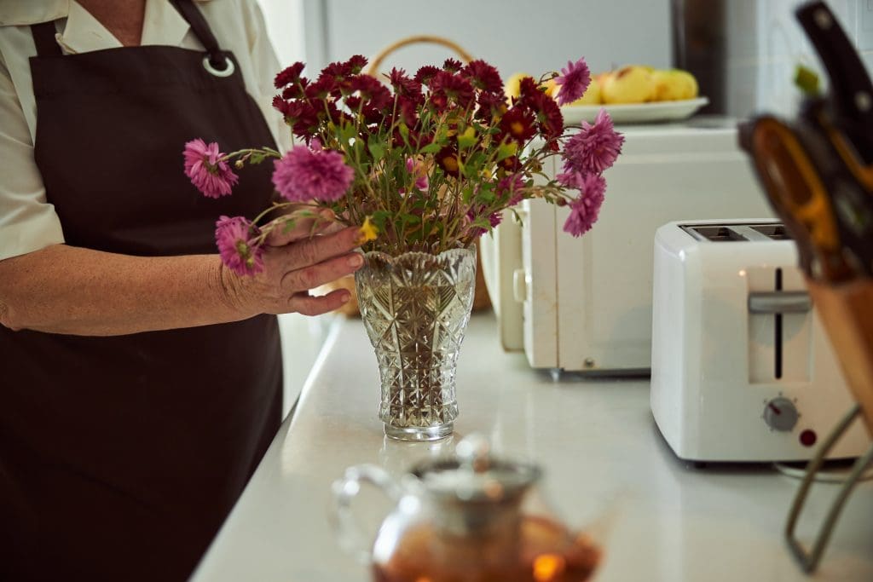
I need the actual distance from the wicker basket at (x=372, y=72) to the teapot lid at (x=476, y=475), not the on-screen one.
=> 1.40 m
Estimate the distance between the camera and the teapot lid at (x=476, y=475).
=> 1.08 m
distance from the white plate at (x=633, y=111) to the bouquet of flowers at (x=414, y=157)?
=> 0.53 m
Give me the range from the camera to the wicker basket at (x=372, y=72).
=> 2.39 m
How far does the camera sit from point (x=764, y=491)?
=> 1.39 m
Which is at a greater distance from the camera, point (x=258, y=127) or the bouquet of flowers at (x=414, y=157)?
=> point (x=258, y=127)
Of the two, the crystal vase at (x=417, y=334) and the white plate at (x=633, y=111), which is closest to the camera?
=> the crystal vase
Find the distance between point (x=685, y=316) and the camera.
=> 1.42 m
